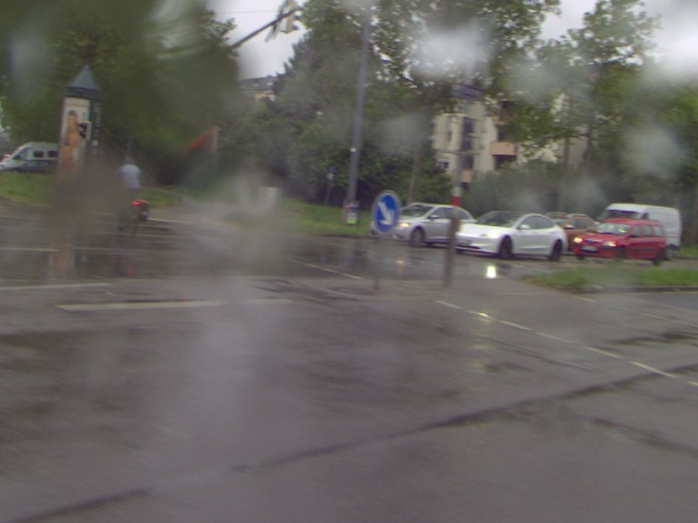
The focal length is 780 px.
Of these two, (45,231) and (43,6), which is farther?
(43,6)

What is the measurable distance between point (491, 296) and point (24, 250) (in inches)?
295

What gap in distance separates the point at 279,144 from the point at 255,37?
35795 millimetres

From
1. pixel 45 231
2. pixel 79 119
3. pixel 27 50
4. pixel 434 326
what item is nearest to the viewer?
pixel 434 326

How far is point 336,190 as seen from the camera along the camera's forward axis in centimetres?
5406

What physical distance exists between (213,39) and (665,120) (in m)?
27.1

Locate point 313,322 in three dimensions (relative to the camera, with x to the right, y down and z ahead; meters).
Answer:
(-0.39, 0.62, 8.46)

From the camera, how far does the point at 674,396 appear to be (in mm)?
7184

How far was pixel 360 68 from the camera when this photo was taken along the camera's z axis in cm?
3240

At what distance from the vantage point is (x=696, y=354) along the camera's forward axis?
31.2 feet

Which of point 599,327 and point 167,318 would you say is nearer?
point 167,318

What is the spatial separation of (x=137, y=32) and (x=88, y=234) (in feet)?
66.6

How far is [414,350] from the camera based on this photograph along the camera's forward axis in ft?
25.2

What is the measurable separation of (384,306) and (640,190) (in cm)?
4872

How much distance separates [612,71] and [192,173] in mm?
35921

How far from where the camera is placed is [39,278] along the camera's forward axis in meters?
9.20

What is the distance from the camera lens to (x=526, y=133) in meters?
36.8

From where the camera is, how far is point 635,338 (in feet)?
33.7

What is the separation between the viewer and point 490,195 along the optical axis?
5894cm

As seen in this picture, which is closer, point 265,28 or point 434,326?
point 434,326

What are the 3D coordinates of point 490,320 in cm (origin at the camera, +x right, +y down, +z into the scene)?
(184, 73, 1024)

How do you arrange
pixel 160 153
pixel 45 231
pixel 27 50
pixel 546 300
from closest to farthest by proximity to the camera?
pixel 546 300, pixel 45 231, pixel 27 50, pixel 160 153

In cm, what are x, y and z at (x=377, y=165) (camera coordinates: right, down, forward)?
(184, -606, 5044)
